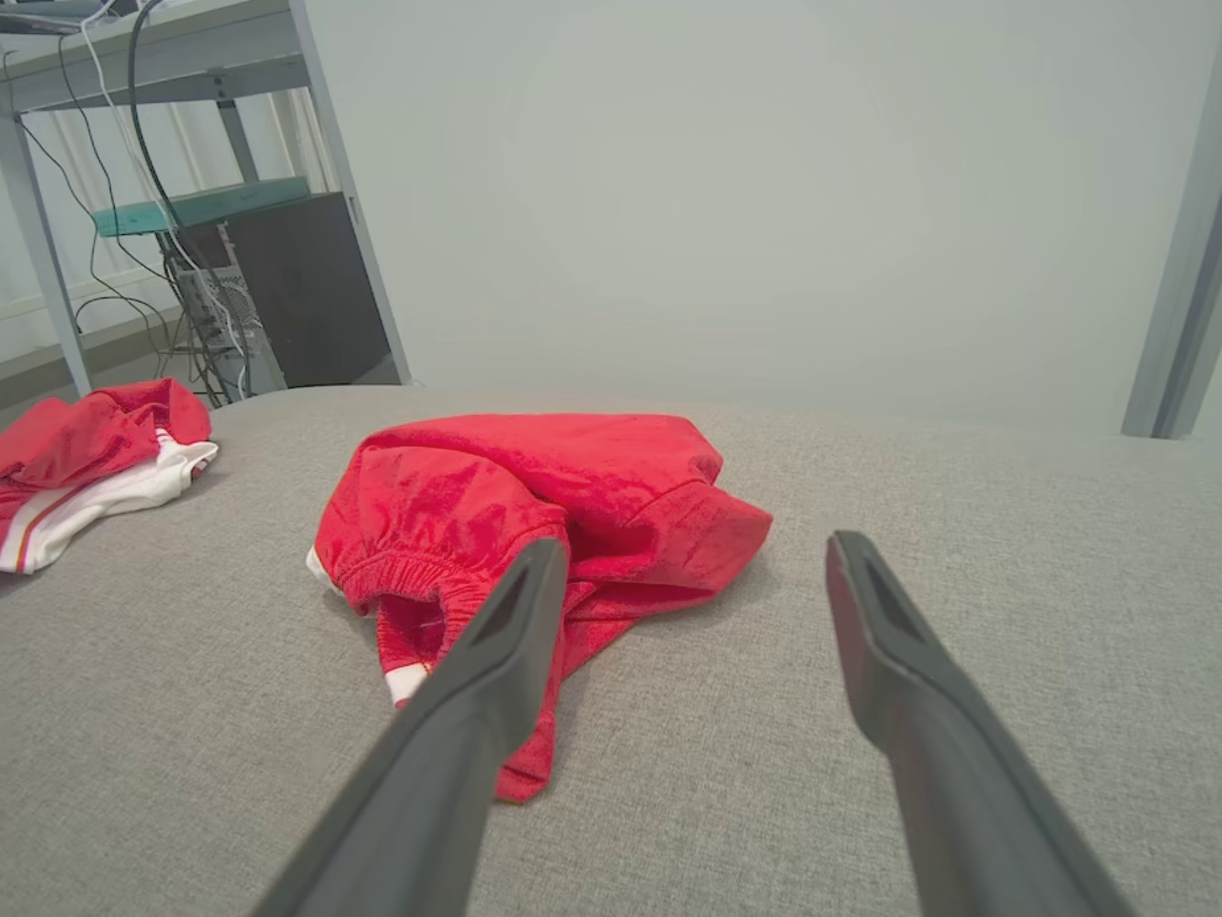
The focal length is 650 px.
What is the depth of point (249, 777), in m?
0.233
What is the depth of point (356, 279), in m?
1.766
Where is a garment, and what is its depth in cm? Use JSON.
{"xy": [530, 496], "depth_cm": 24.8}
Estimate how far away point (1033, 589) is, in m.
0.274
